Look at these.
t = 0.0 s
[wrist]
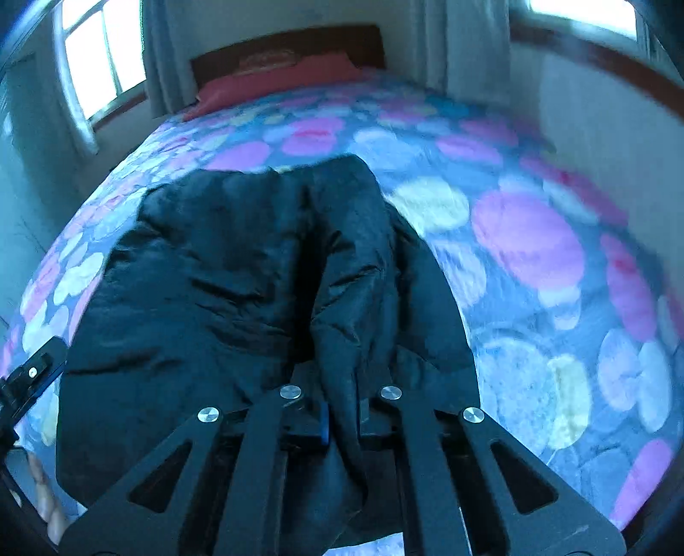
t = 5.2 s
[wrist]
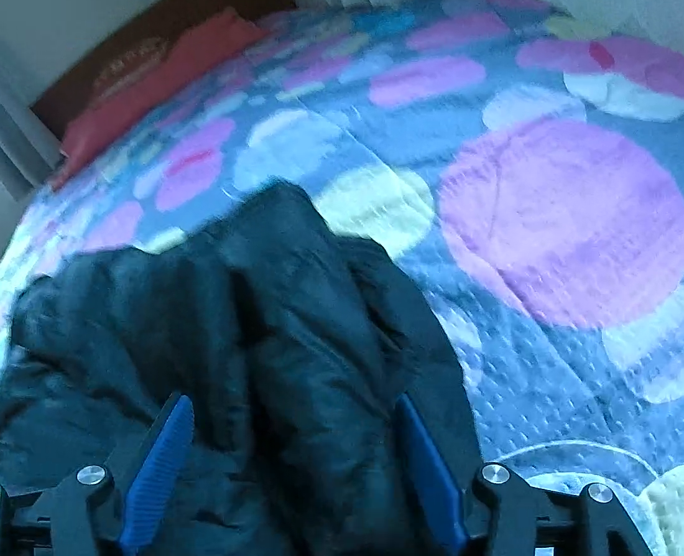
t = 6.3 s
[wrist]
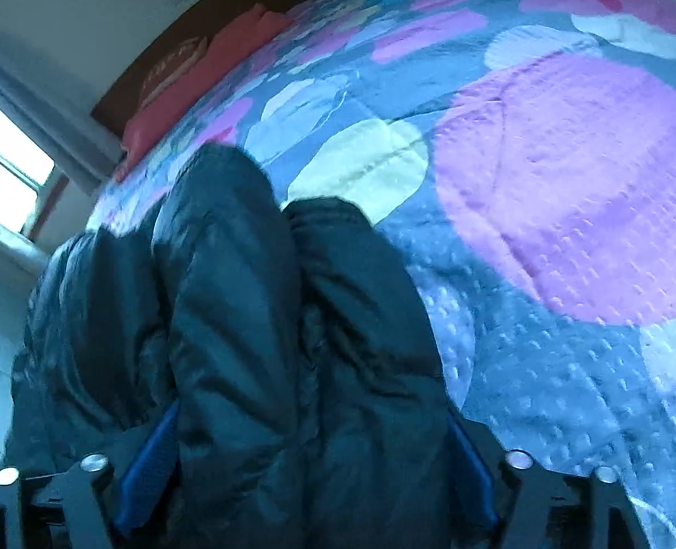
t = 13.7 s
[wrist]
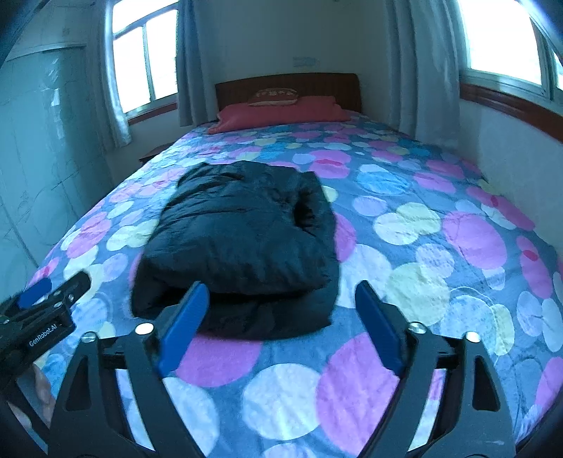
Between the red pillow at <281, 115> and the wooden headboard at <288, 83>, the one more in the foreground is the red pillow.
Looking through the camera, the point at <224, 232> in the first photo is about seven inches away.
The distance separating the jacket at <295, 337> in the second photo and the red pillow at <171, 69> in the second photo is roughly fifty-three inches.
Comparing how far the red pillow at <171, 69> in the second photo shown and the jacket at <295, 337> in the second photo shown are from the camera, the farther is the red pillow.
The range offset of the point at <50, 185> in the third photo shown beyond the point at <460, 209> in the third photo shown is fifty-four inches.
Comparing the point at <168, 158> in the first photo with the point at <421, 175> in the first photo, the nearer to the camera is the point at <421, 175> in the first photo.
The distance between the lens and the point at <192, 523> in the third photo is three inches.
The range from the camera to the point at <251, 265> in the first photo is seven inches.
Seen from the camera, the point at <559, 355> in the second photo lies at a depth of six inches.
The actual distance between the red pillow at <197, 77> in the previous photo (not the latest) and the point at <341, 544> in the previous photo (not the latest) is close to fifty-four inches.
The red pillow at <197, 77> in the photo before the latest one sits forty-one inches from the camera.
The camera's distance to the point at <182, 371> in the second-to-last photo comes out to four inches.
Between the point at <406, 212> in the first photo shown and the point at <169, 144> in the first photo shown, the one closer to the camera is the point at <406, 212> in the first photo shown.
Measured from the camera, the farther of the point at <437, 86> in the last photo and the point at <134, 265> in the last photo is the point at <437, 86> in the last photo.
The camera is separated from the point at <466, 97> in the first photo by twenty-one inches.
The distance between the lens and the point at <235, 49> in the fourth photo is fifty-three inches.
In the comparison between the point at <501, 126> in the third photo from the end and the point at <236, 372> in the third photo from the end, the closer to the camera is the point at <236, 372> in the third photo from the end.
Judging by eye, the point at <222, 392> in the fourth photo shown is seven inches from the camera.
